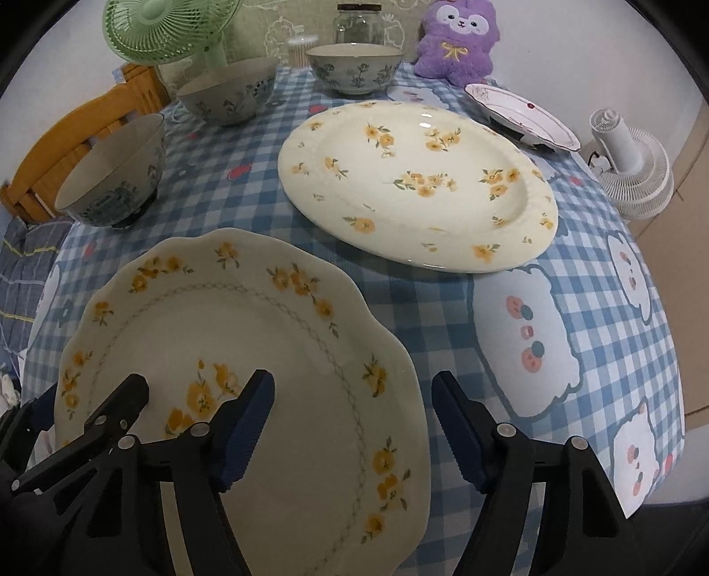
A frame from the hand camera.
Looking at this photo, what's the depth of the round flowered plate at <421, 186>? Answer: About 18.7 centimetres.
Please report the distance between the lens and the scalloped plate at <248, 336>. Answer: About 13.1 centimetres.
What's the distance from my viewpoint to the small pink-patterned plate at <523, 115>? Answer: About 28.2 centimetres.
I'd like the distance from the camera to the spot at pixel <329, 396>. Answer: About 11.6 centimetres.
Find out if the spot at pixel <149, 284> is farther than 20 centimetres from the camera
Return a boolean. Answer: False
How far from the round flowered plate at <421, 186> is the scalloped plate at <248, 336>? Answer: About 15.8 centimetres.
